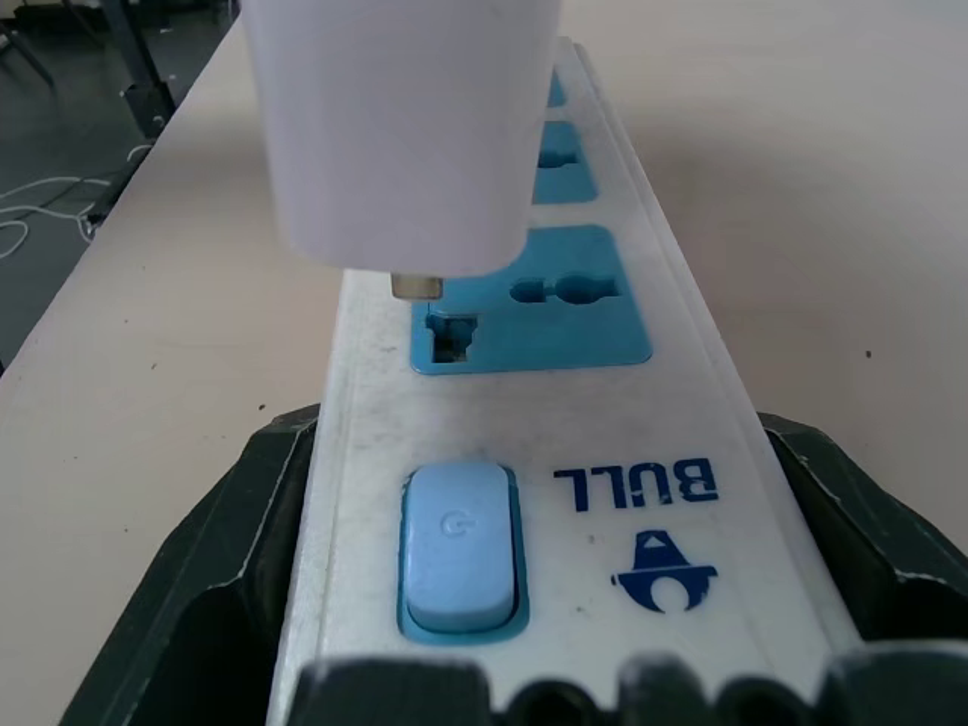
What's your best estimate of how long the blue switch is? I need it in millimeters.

18 millimetres.

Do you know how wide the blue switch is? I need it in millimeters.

11 millimetres.

